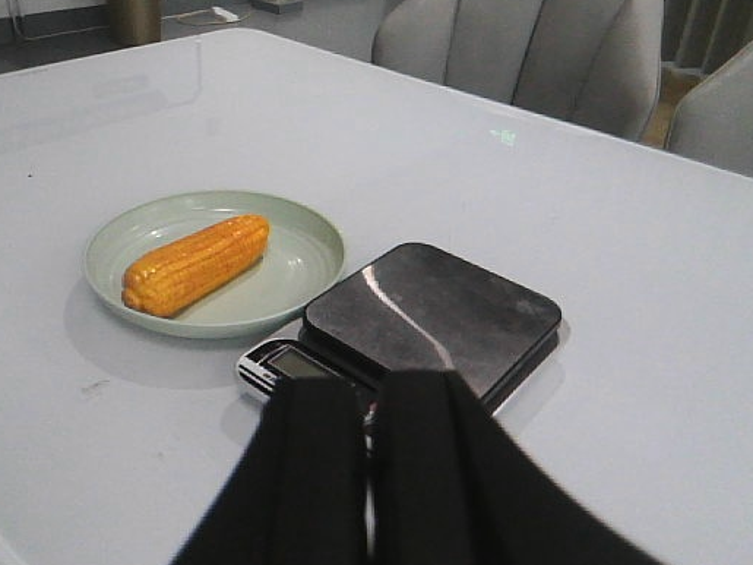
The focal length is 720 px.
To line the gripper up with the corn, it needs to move 4.8 in to the left.
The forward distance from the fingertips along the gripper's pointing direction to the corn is 14.4 in.
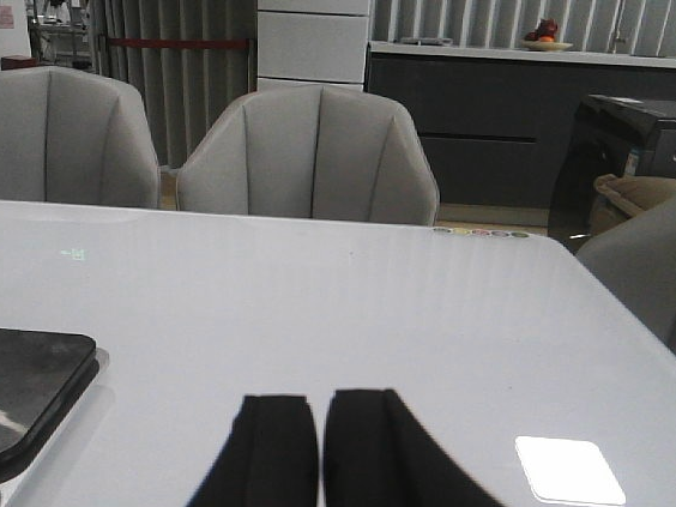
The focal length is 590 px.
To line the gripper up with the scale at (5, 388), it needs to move 7.9 in to the left.
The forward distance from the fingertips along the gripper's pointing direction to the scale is 9.3 in.
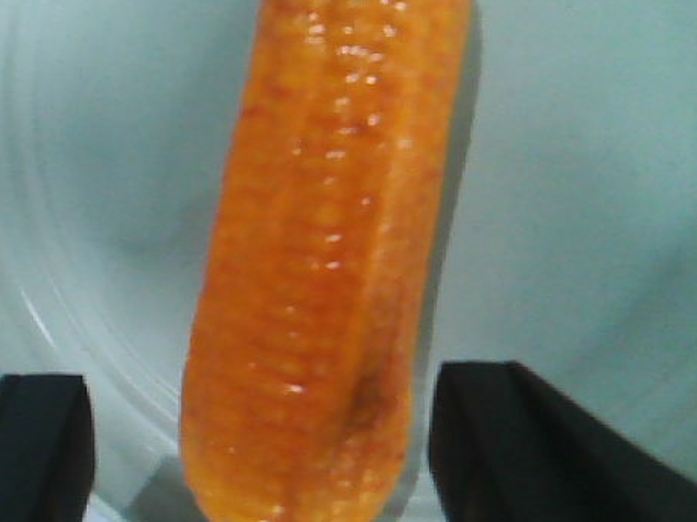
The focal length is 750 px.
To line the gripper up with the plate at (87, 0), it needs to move 1.6 in to the left.
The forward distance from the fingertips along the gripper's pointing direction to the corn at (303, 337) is 0.5 in.
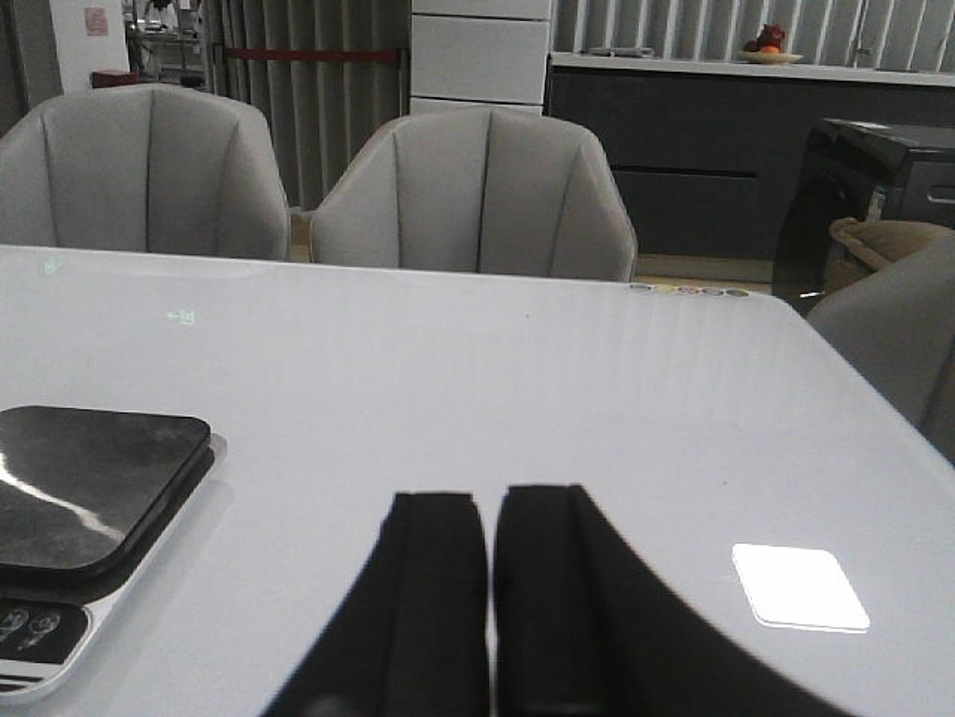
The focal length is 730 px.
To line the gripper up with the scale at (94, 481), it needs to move 8.1 in to the left.
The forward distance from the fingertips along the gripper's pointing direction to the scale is 9.5 in.
